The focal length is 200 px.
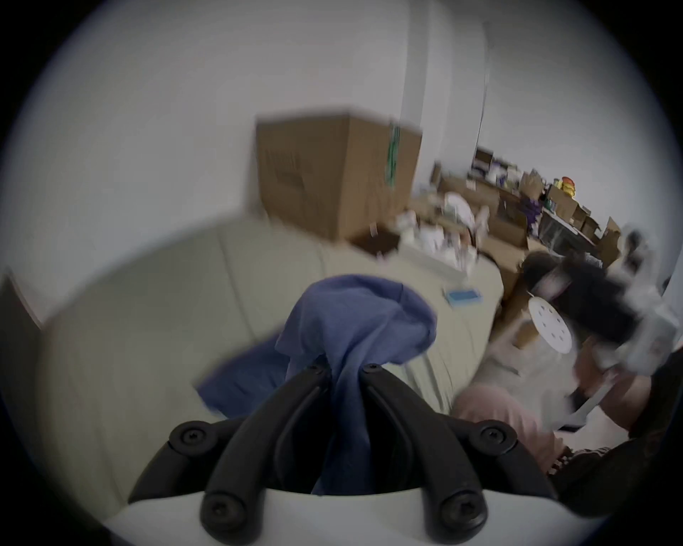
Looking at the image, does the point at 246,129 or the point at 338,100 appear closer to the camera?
the point at 246,129

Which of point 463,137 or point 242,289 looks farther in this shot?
point 463,137

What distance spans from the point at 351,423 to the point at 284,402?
0.044m

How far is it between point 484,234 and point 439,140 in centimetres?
178.5

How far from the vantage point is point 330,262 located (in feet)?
2.141

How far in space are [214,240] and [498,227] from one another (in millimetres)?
1640

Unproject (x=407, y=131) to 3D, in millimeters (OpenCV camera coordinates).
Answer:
(273, -594, 682)

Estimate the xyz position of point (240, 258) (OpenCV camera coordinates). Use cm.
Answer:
(-33.7, -5.1, 61.8)

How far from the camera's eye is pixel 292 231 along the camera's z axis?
0.797 meters

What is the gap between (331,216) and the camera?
698 millimetres

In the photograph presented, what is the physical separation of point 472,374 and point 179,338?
27.73 inches

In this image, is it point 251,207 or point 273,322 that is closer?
point 273,322

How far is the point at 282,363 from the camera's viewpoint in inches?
14.05

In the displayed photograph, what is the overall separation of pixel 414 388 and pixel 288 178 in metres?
0.852

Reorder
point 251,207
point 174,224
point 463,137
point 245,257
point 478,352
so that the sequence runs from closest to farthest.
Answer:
1. point 478,352
2. point 245,257
3. point 174,224
4. point 251,207
5. point 463,137

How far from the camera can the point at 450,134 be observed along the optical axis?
1.947 metres

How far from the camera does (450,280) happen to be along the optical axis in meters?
0.646

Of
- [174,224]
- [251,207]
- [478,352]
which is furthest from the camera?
[251,207]

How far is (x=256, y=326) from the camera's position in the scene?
42.8cm

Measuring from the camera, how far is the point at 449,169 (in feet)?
7.163

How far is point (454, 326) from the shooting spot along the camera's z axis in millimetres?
493

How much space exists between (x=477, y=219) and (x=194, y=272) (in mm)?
1398

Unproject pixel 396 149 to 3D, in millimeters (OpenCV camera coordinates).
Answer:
(220, -497, 691)
